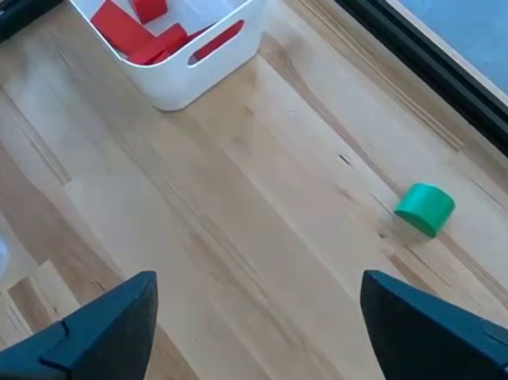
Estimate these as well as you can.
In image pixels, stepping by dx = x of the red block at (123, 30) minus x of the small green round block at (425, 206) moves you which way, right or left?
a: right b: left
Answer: b: left
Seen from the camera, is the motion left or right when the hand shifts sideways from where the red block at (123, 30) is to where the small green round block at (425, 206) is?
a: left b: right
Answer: b: right
